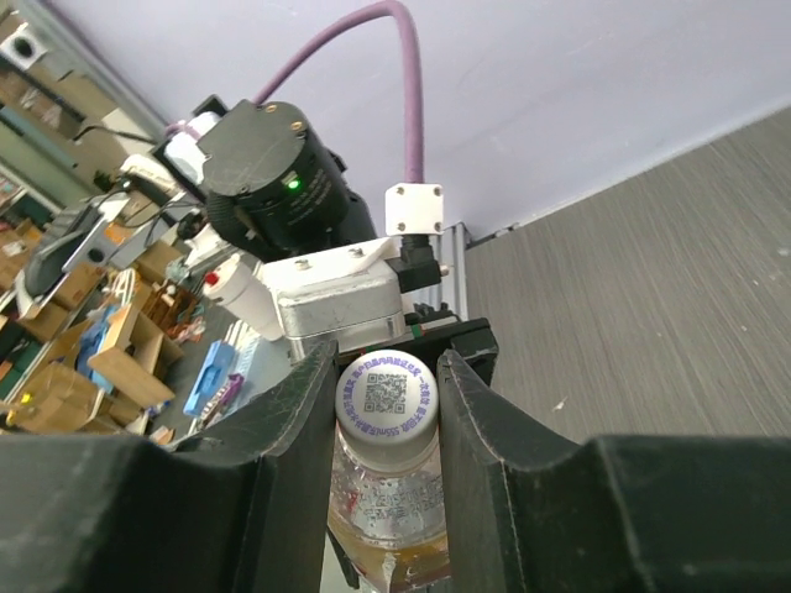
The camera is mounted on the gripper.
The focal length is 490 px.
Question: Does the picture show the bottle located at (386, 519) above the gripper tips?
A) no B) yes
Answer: A

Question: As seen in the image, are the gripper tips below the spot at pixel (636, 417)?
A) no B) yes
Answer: A

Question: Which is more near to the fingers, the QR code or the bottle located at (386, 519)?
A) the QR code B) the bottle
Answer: A

